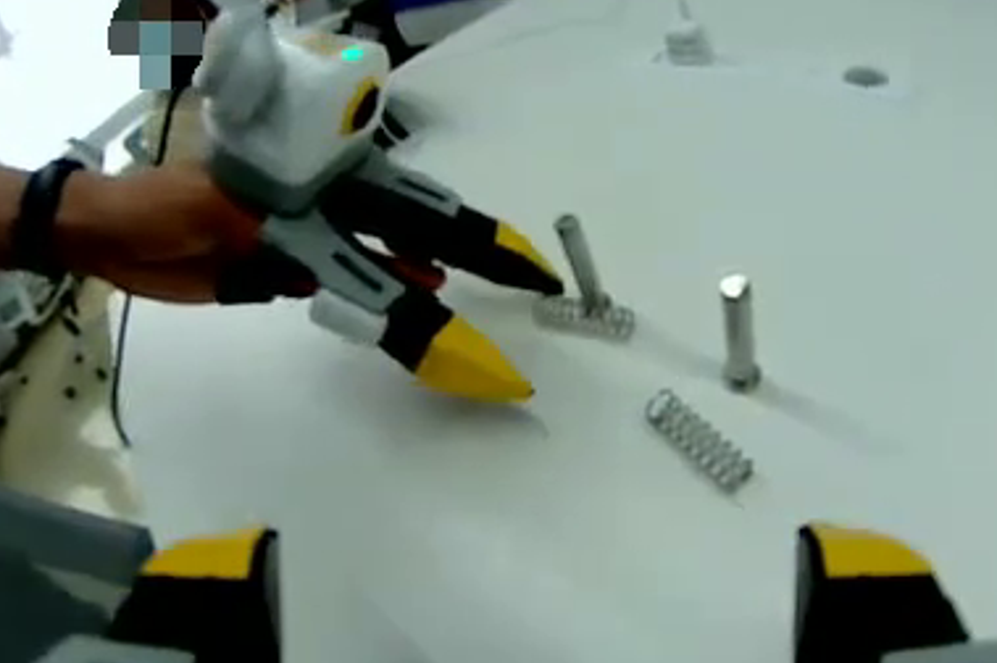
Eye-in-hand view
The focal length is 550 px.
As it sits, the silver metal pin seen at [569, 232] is 56 mm tall.
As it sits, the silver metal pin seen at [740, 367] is 57 mm tall.
